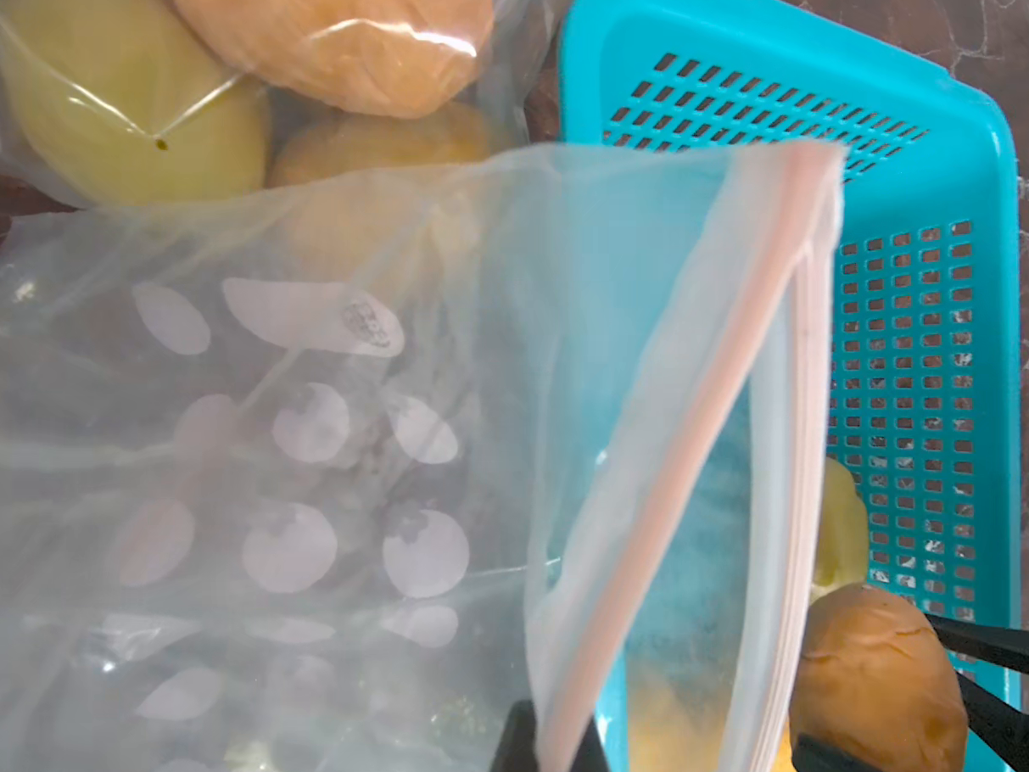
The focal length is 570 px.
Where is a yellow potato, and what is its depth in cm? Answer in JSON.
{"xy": [139, 118], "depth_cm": 13.2}
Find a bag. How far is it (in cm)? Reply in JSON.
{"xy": [48, 54], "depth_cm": 12.5}
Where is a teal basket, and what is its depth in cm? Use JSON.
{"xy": [693, 64], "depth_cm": 20.7}
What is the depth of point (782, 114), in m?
0.244
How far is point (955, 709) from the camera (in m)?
0.194
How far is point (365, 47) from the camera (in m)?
0.137
